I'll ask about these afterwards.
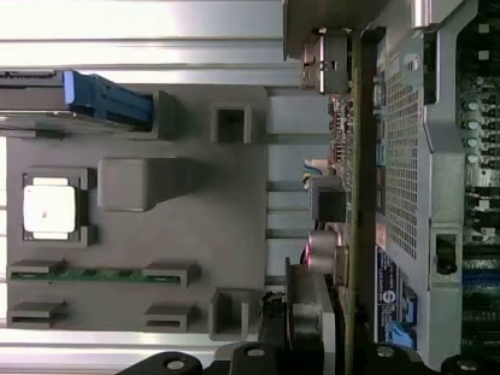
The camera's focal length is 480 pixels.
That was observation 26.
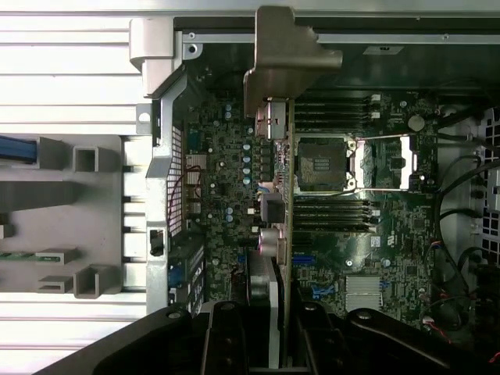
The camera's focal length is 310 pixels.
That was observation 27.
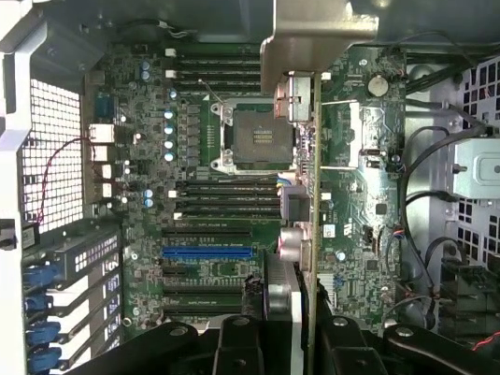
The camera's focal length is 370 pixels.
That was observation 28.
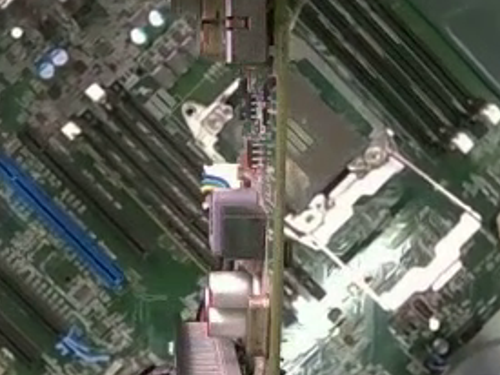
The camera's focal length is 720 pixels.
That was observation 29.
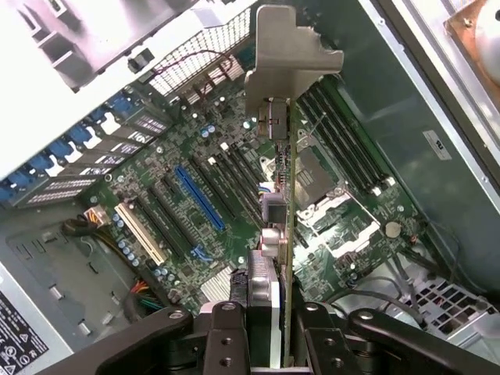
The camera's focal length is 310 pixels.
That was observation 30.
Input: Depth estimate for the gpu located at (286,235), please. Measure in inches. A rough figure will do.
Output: 5
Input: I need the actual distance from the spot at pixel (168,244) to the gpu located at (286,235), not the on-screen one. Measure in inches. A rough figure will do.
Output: 11
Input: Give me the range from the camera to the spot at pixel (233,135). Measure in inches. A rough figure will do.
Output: 14
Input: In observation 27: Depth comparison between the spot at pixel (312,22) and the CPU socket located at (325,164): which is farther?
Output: CPU socket located at (325,164)
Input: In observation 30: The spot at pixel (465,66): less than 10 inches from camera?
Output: nope
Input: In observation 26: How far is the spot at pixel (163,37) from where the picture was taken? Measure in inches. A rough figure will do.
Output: 16
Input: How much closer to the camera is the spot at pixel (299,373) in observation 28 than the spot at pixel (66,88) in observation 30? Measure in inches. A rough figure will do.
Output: 10
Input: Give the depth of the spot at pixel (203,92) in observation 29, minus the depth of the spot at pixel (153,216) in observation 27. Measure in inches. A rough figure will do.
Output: 5
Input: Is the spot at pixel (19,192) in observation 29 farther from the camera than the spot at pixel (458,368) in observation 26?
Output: yep
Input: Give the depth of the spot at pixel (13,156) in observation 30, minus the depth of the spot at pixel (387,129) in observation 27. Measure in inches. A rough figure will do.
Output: -6
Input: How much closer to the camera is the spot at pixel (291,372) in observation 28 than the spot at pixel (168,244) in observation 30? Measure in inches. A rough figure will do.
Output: 10
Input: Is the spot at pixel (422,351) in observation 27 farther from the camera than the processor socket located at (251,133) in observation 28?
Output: nope
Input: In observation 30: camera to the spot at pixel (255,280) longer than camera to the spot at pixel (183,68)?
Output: nope
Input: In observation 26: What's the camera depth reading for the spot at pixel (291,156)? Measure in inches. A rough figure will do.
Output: 16
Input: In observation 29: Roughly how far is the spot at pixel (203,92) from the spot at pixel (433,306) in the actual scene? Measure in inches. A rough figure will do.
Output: 6
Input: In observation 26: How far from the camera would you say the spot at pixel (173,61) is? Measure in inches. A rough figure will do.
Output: 16
